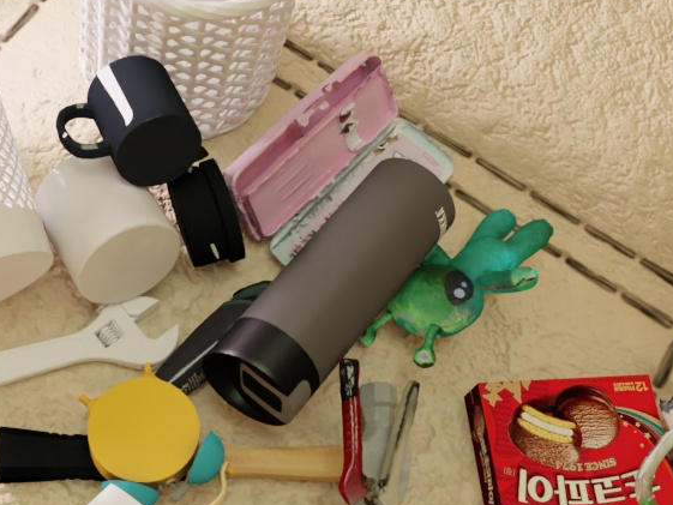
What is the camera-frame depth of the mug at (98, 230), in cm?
90.9
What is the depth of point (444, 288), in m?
0.912
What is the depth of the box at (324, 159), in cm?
98.6
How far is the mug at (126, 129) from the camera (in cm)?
86.9
